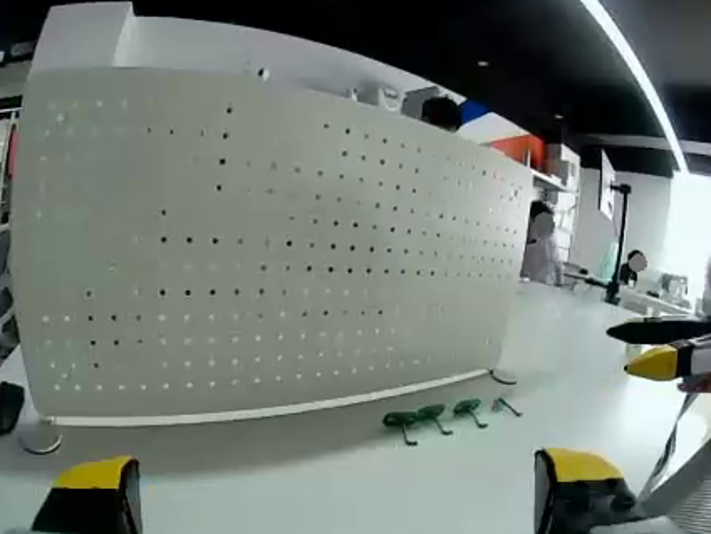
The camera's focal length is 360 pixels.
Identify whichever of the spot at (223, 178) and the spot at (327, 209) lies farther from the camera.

spot at (327, 209)

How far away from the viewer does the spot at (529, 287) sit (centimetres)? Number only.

173.3

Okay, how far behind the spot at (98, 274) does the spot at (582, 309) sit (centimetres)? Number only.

107.6

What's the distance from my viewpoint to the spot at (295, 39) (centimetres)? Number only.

262.3

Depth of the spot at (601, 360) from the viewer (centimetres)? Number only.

71.6

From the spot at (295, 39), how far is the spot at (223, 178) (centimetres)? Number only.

301.9

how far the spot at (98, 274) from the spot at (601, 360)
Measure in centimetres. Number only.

99.7

